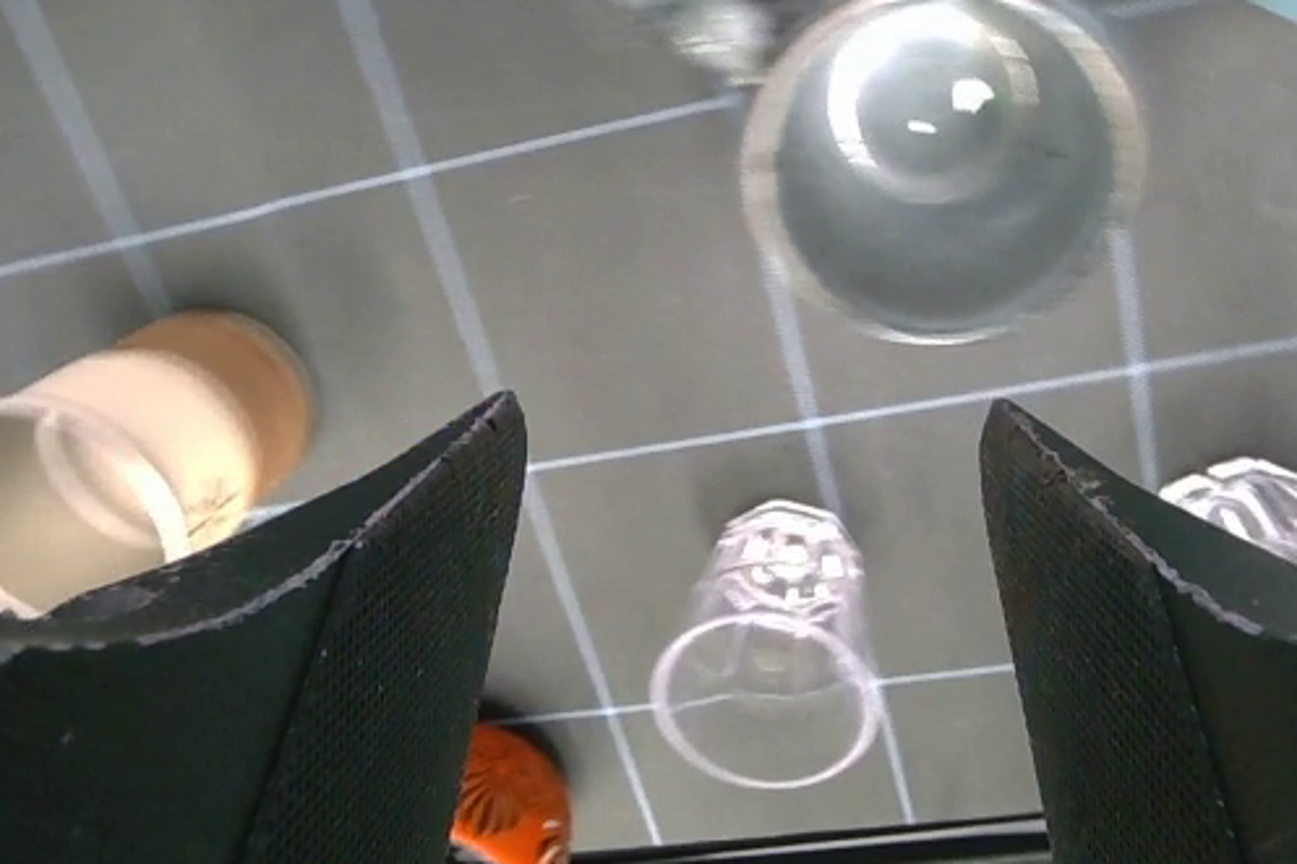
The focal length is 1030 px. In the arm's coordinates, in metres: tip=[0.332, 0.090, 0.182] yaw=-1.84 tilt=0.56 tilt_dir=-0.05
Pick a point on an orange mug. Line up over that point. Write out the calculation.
Orange mug: pixel (512, 826)
Where the gripper would land: (810, 252)
Offset right in the image ≈ -0.104 m
Offset up in the image ≈ -0.227 m
Image right, in the arm's axes = (cos(yaw), sin(yaw)) = (cos(-1.84), sin(-1.84)) = (-0.266, -0.964)
Image up, in the arm's axes = (-sin(yaw), cos(yaw)) = (0.964, -0.266)
Move = offset right × image right + offset up × image up = -0.104 × (-0.266, -0.964) + (-0.227) × (0.964, -0.266) = (-0.191, 0.161) m
New position = tip + move = (0.332, 0.090) + (-0.191, 0.161) = (0.141, 0.251) m
Length of the move = √((-0.191)² + 0.161²) = 0.250 m
Already lined up (within 0.02 m)? 0.250 ≥ 0.02, so no
